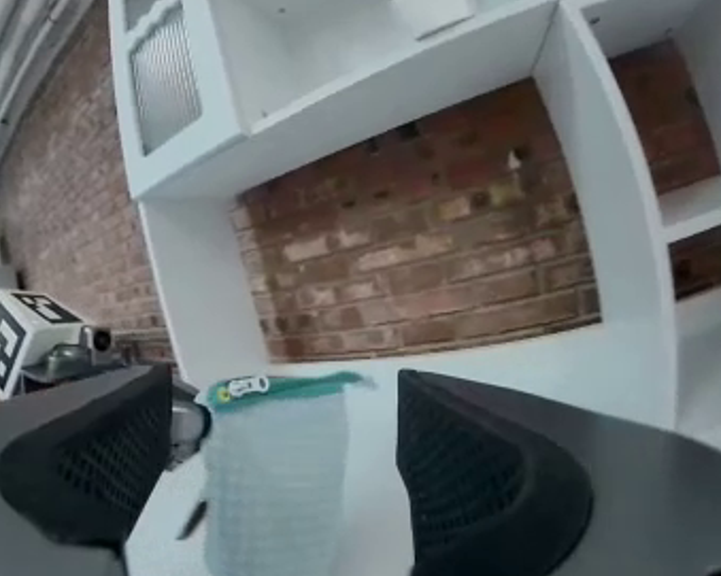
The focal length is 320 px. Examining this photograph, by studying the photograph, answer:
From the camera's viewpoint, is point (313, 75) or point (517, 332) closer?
point (313, 75)

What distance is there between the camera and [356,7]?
49.4cm

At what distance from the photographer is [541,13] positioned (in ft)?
0.85

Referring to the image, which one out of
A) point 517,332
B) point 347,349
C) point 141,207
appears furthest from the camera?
point 347,349

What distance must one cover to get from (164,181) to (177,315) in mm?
256

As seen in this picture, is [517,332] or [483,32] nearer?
[483,32]

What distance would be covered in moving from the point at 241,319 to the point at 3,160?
292.4cm

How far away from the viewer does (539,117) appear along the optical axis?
528 millimetres

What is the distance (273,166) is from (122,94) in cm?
34.7

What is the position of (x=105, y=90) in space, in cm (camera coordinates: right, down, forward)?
(-101.8, -77.9, 87.2)

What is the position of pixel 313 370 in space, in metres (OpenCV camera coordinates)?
(-0.099, 0.186, 0.717)

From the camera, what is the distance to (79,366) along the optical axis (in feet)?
0.61

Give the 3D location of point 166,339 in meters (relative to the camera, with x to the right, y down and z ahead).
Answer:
(-0.671, 0.207, 1.019)

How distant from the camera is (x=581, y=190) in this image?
437 millimetres

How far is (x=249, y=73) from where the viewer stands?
0.41 m

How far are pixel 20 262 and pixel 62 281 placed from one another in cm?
94.4

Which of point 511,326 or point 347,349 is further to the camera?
point 347,349

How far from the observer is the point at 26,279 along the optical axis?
1558mm

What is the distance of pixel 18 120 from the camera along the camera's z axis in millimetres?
1268

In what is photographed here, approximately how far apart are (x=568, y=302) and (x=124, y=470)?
0.70m

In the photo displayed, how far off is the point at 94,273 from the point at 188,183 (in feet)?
3.55

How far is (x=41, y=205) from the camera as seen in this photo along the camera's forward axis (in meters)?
1.25

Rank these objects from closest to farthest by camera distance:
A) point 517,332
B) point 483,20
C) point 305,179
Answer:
point 483,20
point 517,332
point 305,179
